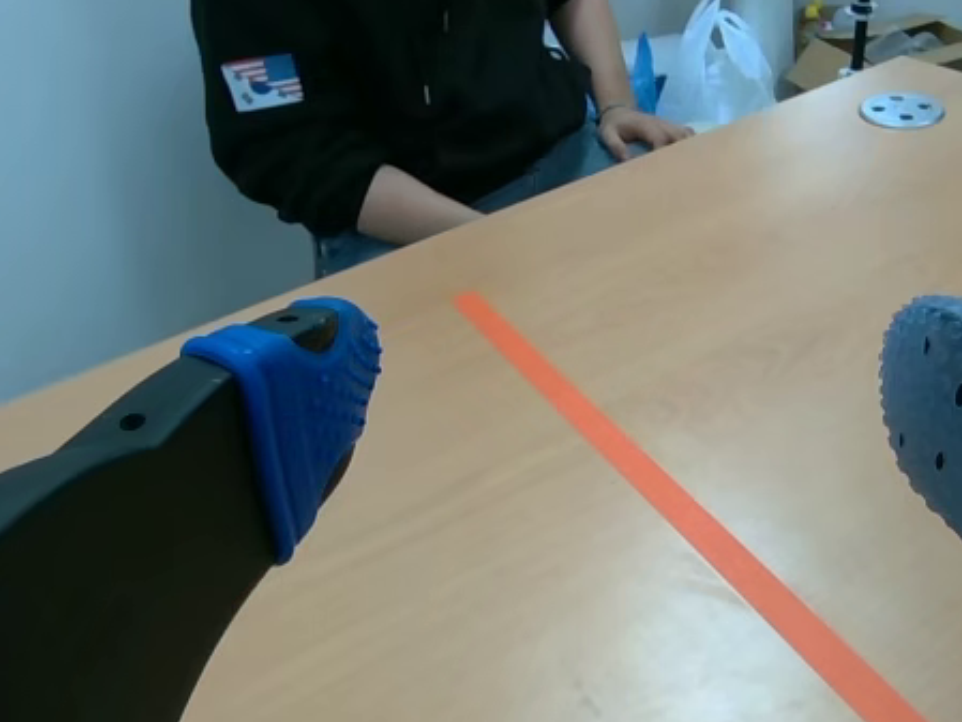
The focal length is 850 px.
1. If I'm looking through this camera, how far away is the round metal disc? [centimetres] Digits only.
80.4
